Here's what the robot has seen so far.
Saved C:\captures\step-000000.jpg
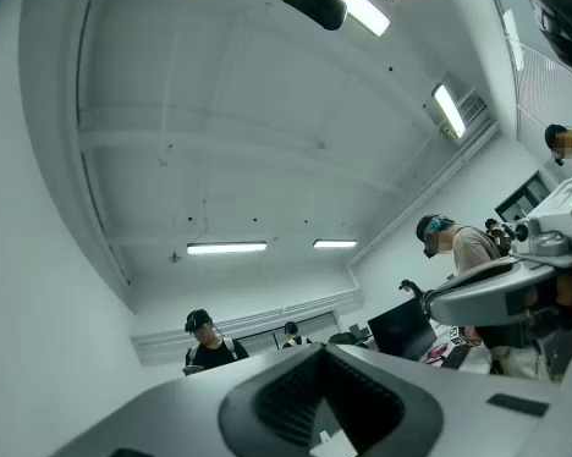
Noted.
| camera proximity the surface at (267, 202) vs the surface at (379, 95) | the surface at (379, 95) |
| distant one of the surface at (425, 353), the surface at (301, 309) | the surface at (301, 309) |
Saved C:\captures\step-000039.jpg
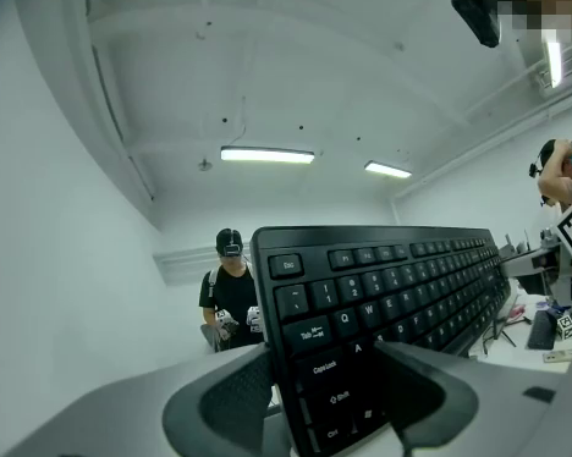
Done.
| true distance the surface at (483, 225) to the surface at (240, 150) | 435 centimetres |
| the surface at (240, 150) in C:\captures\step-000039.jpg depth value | 251 centimetres |
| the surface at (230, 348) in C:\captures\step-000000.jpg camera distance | 130 centimetres |
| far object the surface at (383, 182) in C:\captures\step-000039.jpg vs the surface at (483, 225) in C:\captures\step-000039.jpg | the surface at (383, 182) in C:\captures\step-000039.jpg |
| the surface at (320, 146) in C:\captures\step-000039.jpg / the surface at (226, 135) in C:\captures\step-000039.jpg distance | 155 centimetres |
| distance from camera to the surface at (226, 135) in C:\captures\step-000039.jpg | 278 centimetres |
